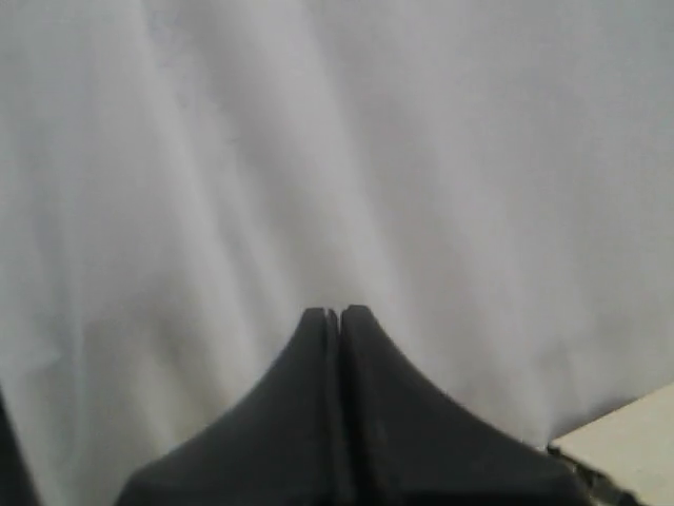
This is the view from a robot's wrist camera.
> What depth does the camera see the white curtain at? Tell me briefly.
The white curtain has a depth from the camera of 50.9 cm.
